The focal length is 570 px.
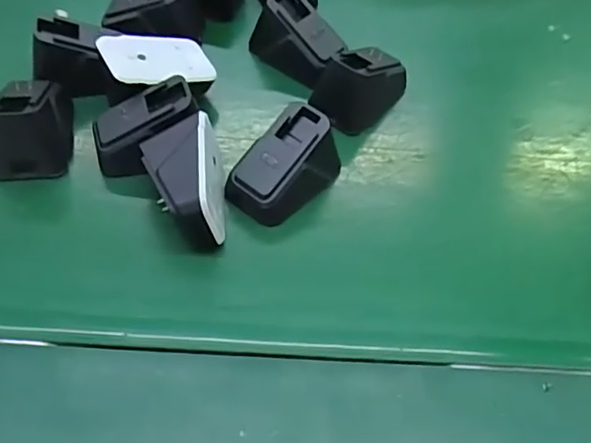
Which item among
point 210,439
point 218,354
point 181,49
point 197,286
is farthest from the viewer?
point 181,49

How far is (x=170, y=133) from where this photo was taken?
31.3 cm

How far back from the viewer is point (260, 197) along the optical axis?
1.047 feet

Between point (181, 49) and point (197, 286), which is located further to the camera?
point (181, 49)

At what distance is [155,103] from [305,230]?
11.7 centimetres

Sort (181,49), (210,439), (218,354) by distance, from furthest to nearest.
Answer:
1. (181,49)
2. (218,354)
3. (210,439)

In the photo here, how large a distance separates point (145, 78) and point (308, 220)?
0.427 ft

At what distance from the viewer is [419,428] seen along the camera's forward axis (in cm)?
26.5

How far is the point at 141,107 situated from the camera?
0.34 meters

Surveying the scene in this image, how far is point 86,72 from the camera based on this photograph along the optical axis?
36.4 cm

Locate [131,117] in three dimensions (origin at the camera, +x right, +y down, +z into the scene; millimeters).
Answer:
(-95, -61, 333)

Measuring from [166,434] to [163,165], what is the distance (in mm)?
135

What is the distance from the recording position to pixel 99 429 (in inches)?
9.94

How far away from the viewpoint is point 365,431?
262 millimetres

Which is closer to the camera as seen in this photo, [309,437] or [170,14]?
[309,437]

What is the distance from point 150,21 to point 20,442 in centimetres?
27.5

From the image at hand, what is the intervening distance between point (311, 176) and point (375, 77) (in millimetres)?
87

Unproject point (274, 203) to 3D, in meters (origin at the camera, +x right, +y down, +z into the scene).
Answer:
(-0.012, -0.010, 0.322)

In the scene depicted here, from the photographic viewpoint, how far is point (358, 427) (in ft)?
0.86

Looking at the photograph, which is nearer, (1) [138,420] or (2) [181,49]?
(1) [138,420]

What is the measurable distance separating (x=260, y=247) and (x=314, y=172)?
2.21 inches

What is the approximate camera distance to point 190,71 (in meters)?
0.36

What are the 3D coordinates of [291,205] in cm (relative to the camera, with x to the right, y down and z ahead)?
(-0.2, -0.9, 33.1)
